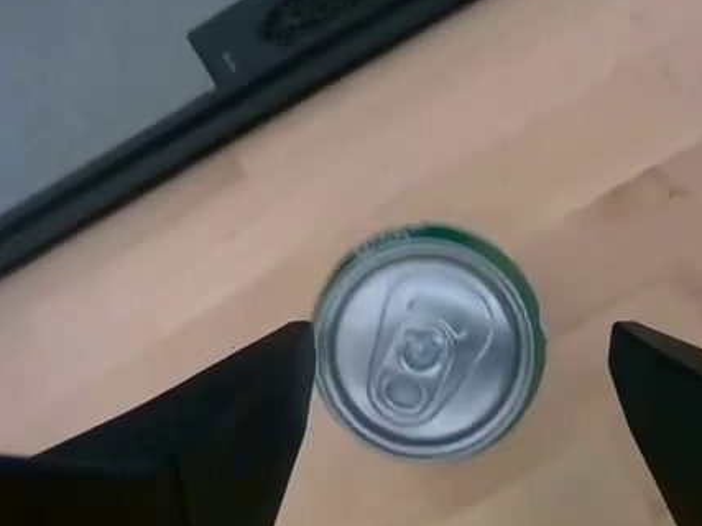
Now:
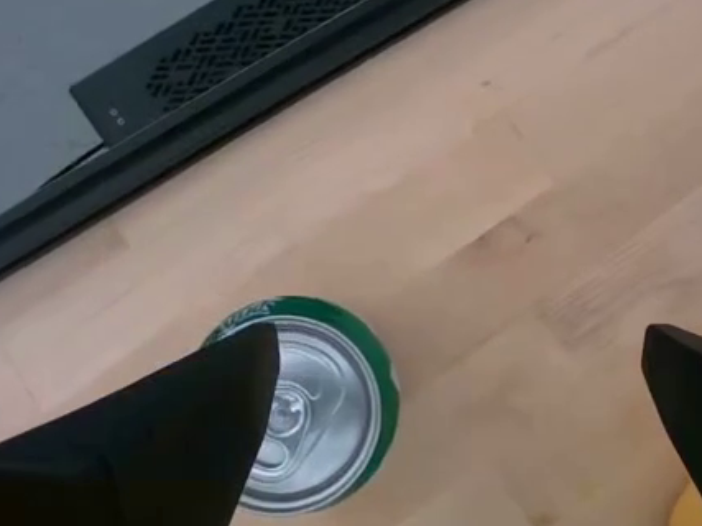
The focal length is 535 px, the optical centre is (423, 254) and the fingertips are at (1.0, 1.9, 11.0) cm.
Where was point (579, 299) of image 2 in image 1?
out of view
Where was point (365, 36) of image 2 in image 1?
out of view
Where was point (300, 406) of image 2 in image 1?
[443, 343]
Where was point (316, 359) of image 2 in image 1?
[463, 294]
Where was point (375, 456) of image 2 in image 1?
[524, 404]
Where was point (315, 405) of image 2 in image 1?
[459, 344]
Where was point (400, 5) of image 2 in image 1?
out of view
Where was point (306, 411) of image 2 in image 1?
[449, 350]
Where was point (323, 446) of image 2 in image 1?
[464, 390]
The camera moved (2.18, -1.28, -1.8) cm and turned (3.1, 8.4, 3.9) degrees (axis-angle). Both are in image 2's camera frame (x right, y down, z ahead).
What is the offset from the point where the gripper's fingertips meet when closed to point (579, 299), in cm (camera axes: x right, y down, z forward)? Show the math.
Match in image 1: out of view, so can't triangulate
Estimated depth: about 28.6 cm
Right of the camera = (x - centre x) * depth / focal length = (579 - 423) * 28.6 / 535 = 8.3 cm
Down from the camera = (y - centre y) * depth / focal length = (299 - 254) * 28.6 / 535 = 2.4 cm
Offset = (right, down, depth) - fingertips = (8.3, 2.4, 28.6) - (1.0, 1.9, 11.0) = (7.3, 0.5, 17.6) cm
If I closed now, would that point be between the fingertips? no
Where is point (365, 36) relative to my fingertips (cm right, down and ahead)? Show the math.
Match in image 1: out of view, so can't triangulate
Estimated depth: about 27.9 cm
Right of the camera = (x - centre x) * depth / focal length = (365 - 423) * 27.9 / 535 = -3.0 cm
Down from the camera = (y - centre y) * depth / focal length = (36 - 254) * 27.9 / 535 = -11.4 cm
Offset = (right, down, depth) - fingertips = (-3.0, -11.4, 27.9) - (1.0, 1.9, 11.0) = (-4.0, -13.3, 16.9) cm
If I closed now, would that point be between the fingertips? no
